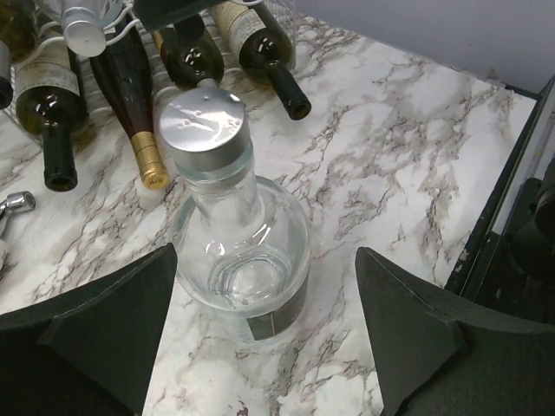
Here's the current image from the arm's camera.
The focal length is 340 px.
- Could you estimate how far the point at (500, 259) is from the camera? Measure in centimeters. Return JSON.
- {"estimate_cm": 34}
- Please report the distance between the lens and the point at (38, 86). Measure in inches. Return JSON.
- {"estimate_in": 15}
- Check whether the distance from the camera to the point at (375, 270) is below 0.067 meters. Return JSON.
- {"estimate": false}
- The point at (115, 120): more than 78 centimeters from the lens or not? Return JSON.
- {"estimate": false}
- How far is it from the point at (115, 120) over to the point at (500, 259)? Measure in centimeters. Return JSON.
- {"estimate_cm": 49}
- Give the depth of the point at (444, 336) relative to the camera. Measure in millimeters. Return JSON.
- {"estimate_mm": 71}
